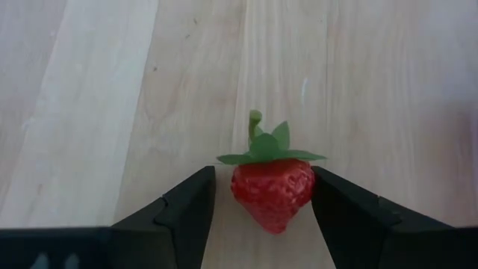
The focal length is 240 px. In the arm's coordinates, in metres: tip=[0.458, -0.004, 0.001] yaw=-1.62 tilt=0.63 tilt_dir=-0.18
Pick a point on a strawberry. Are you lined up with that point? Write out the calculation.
Strawberry: pixel (272, 189)
Going straight down, the gripper lands at: (263, 178)
Error right in the picture ≈ -0.001 m
Error up in the picture ≈ -0.006 m
Picture right, in the arm's axes = (cos(yaw), sin(yaw)) = (cos(-1.62), sin(-1.62)) = (-0.049, -0.999)
Picture up, in the arm's axes = (-sin(yaw), cos(yaw)) = (0.999, -0.049)
Move = error right × picture right + error up × picture up = -0.001 × (-0.049, -0.999) + (-0.006) × (0.999, -0.049) = (-0.006, 0.001) m
Goal = tip + move = (0.458, -0.004) + (-0.006, 0.001) = (0.452, -0.003) m
Length of the move = √((-0.006)² + 0.001²) = 0.006 m
Lined up (within 0.02 m)? 0.006 < 0.02, so yes
